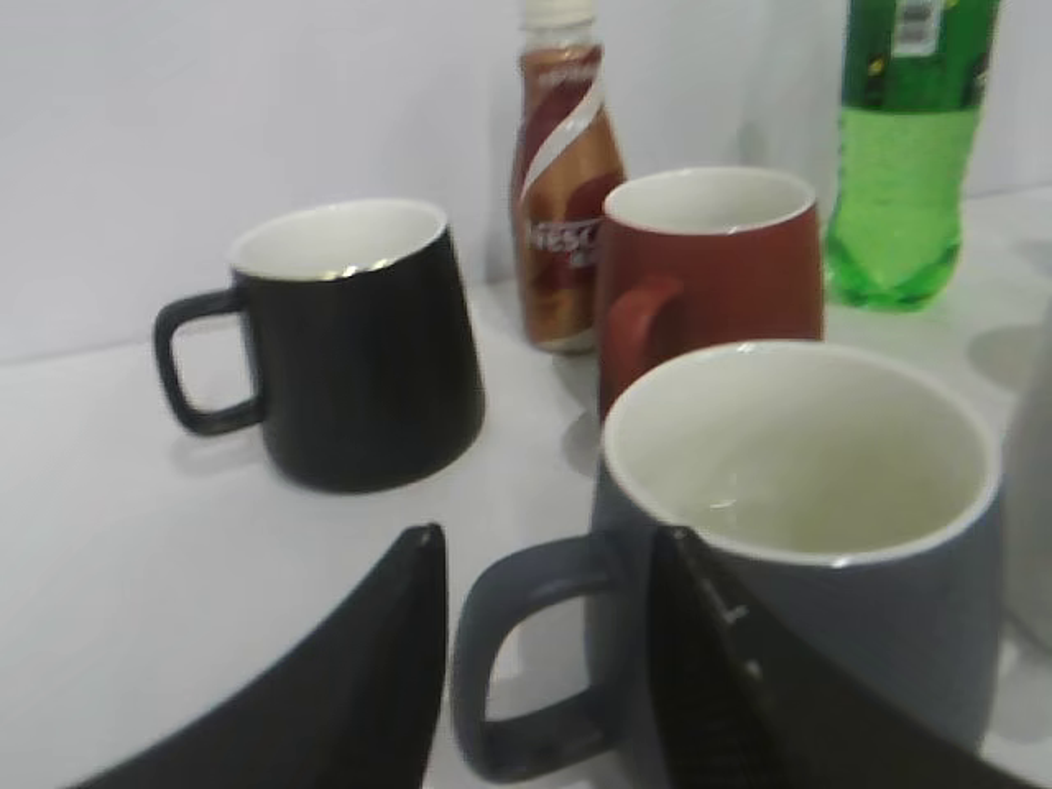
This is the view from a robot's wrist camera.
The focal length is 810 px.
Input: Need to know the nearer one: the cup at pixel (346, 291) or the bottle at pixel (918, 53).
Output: the cup
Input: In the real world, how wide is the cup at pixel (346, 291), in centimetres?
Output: 11.2 cm
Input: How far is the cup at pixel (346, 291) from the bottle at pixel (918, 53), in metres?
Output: 0.251 m
